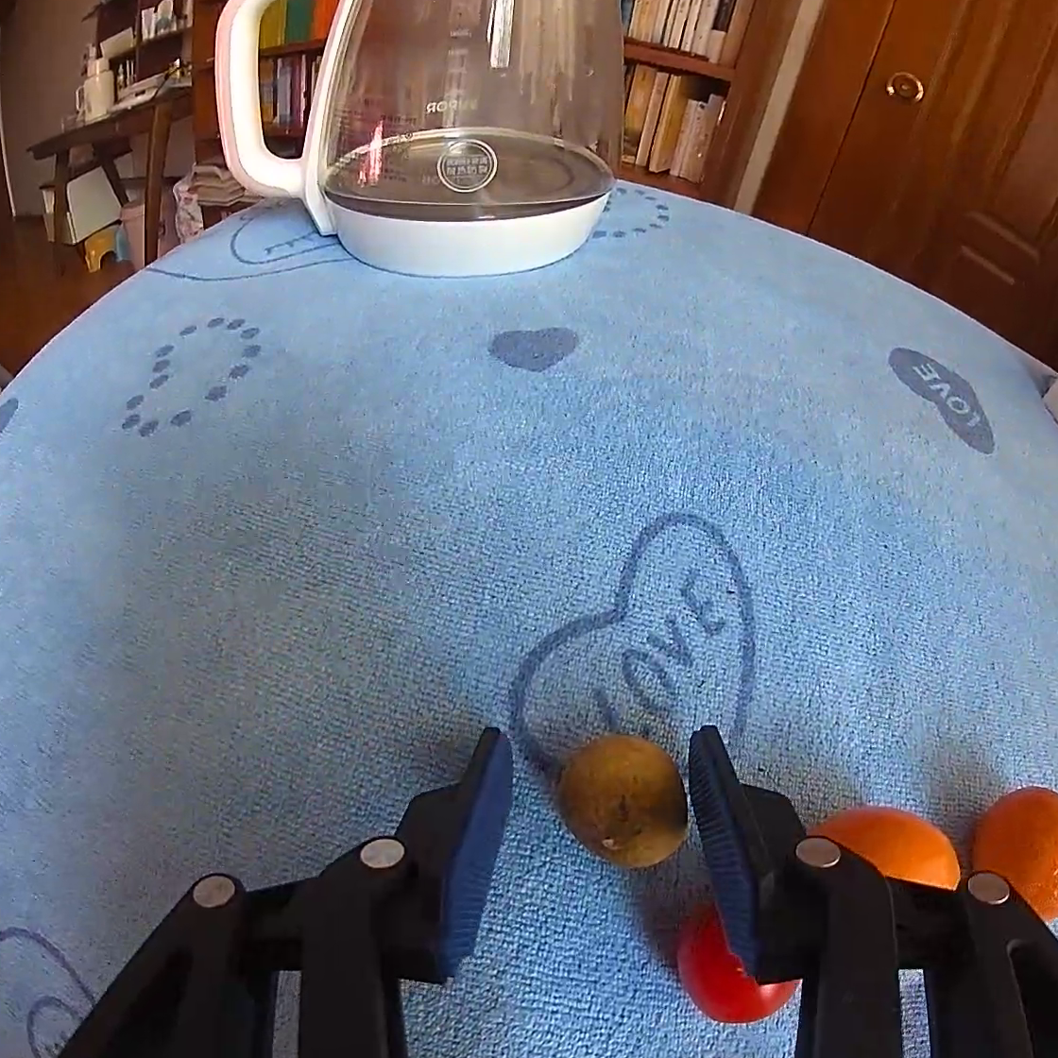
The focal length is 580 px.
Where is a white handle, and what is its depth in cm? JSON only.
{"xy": [256, 168], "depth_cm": 18.7}
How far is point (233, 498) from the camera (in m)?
0.141
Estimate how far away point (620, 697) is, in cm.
13.7
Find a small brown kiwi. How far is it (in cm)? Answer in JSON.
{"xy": [623, 804], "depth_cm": 10.8}
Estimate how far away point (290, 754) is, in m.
0.113
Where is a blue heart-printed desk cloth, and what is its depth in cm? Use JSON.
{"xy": [298, 519], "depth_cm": 14.3}
